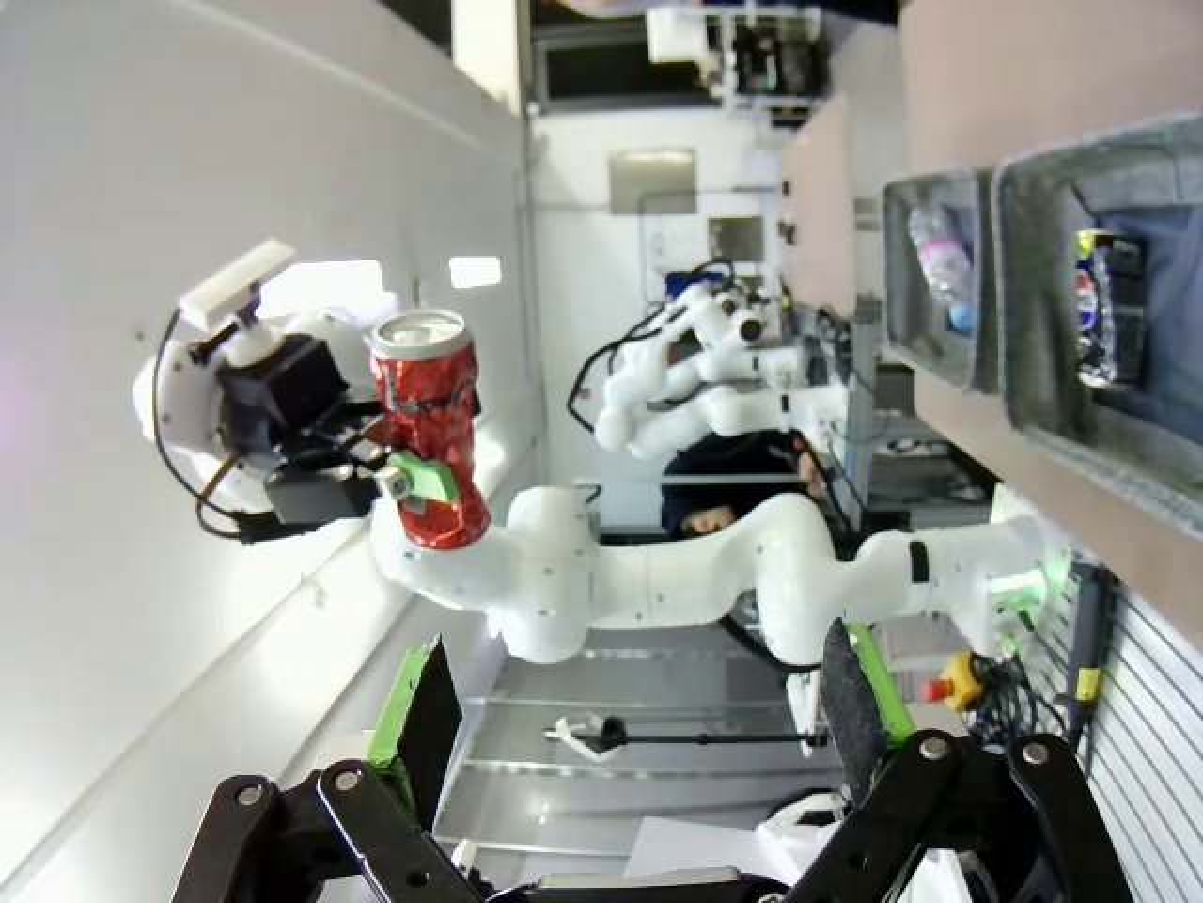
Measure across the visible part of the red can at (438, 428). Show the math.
True size ~ 4.6 cm
Edges: (386, 438), (472, 422)
Size in pixels = sqrt((472 - 386)**2 + (438 - 422)**2) = 87 px
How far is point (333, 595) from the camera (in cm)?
259.4
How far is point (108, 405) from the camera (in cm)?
153.3
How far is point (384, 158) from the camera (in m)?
3.030
